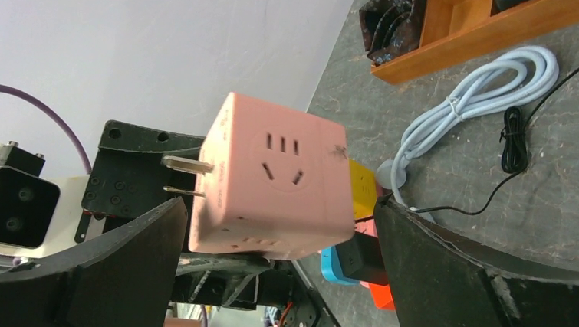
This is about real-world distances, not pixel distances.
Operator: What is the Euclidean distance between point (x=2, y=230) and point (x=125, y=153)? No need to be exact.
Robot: 8 centimeters
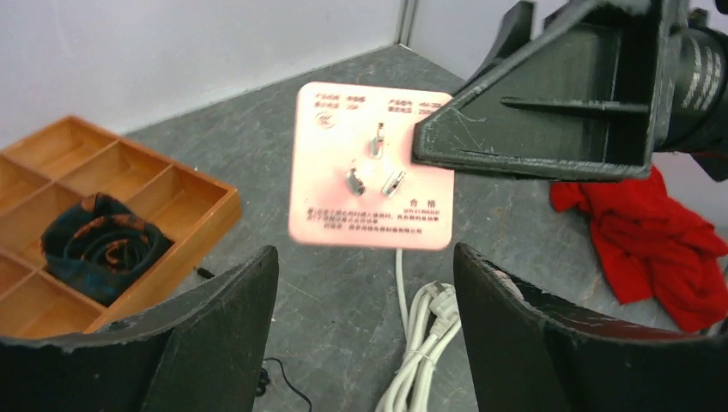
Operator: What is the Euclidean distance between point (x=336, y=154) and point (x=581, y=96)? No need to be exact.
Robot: 9 centimeters
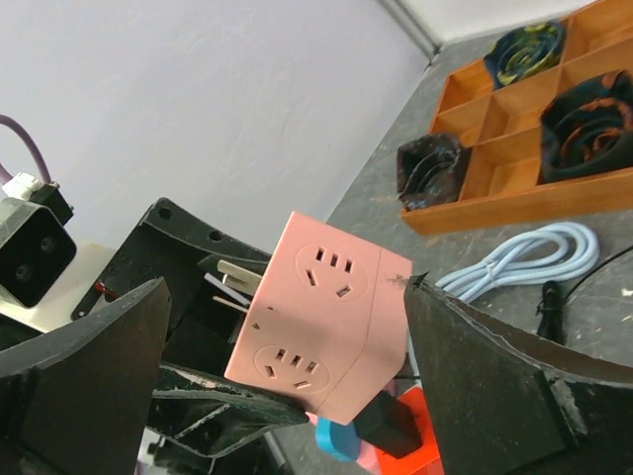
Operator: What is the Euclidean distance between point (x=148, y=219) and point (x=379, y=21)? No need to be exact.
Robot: 75 centimeters
